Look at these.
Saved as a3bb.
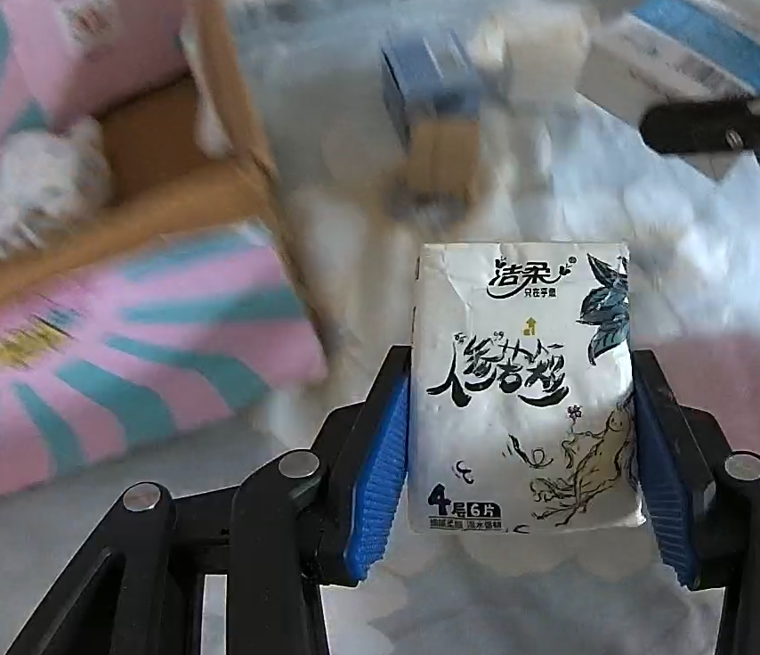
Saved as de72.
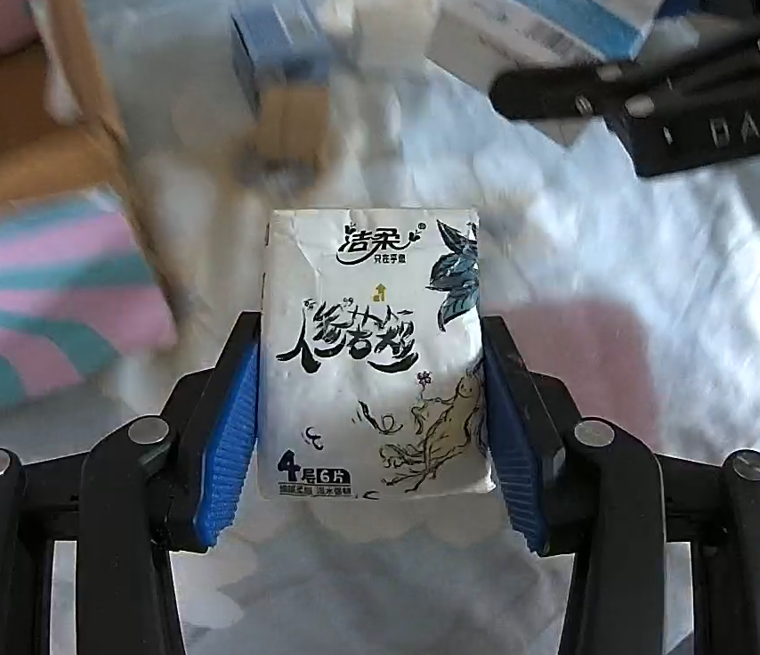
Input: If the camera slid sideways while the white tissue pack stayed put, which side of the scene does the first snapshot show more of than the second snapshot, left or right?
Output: left
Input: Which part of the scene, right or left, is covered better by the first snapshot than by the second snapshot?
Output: left
